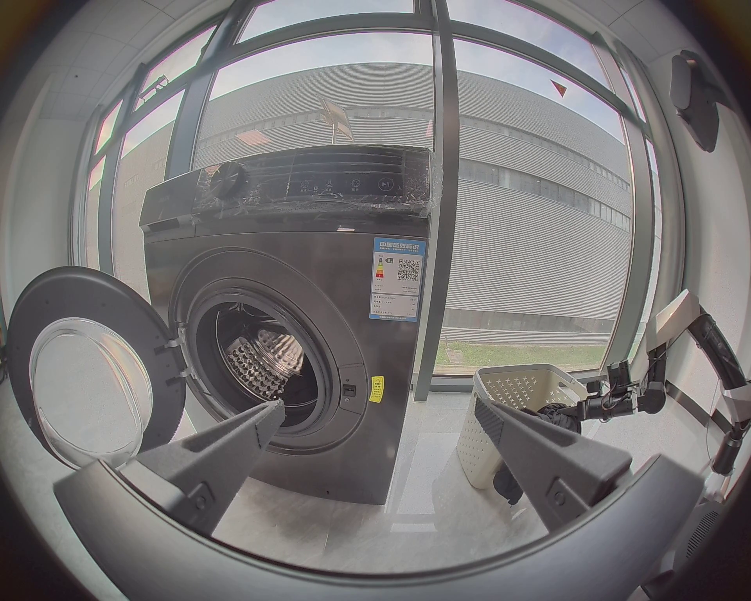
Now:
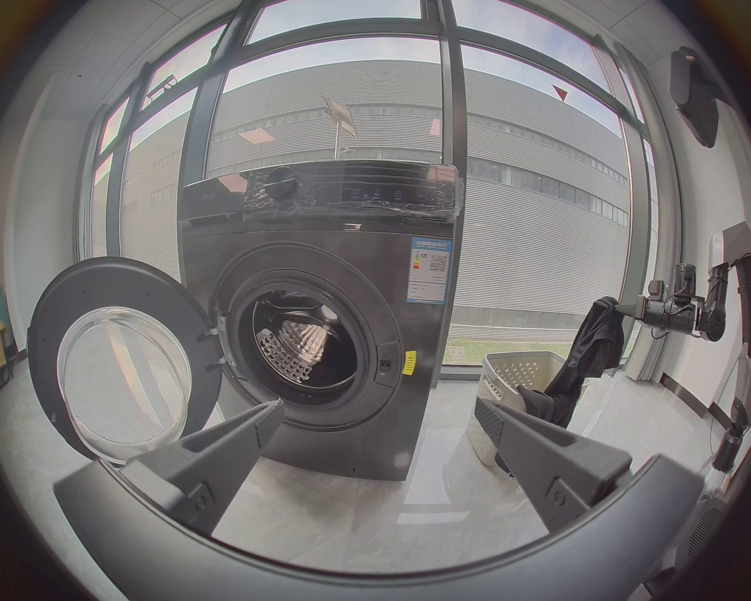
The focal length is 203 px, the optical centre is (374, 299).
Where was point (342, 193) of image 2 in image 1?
[290, 186]
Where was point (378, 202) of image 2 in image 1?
[329, 195]
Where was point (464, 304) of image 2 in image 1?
[460, 307]
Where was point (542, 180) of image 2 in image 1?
[540, 179]
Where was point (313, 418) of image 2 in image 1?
[279, 439]
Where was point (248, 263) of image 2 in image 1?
[200, 270]
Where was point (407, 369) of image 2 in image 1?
[375, 396]
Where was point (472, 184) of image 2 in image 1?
[465, 182]
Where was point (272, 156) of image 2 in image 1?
hidden
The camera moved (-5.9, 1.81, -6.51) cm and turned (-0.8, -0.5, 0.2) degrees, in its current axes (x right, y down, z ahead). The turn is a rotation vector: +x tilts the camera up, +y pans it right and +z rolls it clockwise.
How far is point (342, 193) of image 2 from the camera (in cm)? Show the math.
Match in image 1: (290, 186)
Lens distortion: too large to triangulate
Estimated depth ~ 30.2 cm
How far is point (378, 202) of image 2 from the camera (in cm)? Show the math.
Match in image 1: (329, 195)
Lens distortion: too large to triangulate
Estimated depth ~ 29.8 cm
